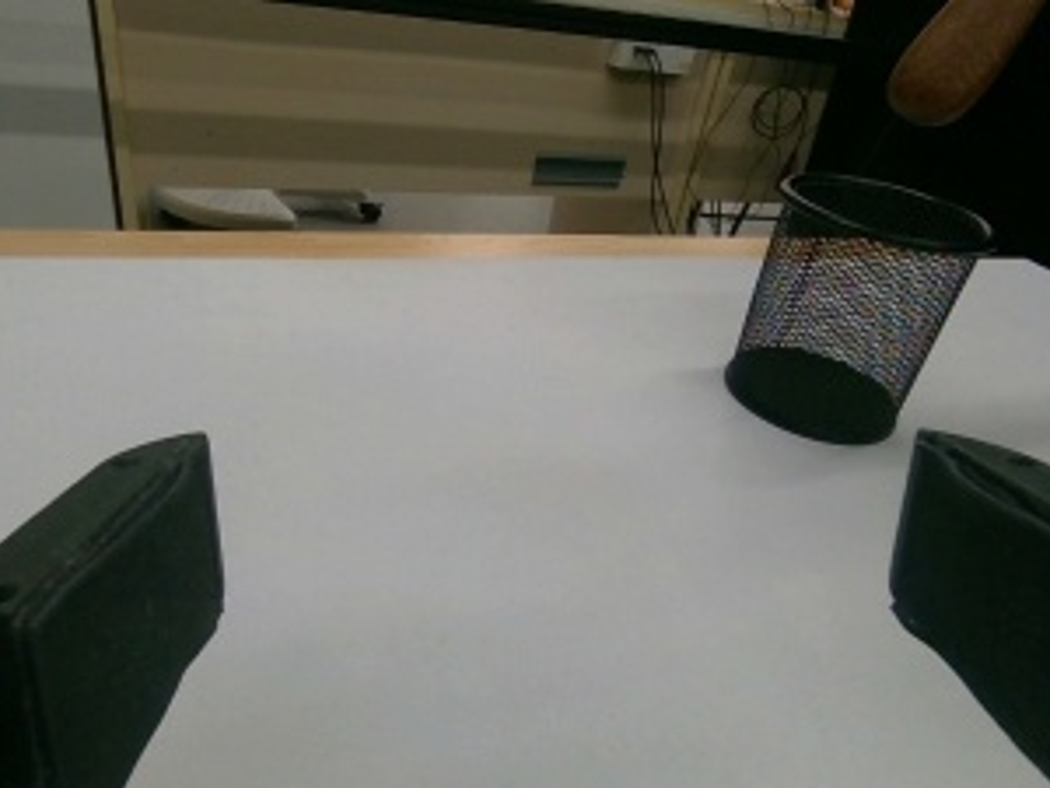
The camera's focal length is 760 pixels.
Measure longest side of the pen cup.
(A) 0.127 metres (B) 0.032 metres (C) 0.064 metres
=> (A) 0.127 metres
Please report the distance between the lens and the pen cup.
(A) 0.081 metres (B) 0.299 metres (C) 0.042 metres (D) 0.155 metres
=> (B) 0.299 metres
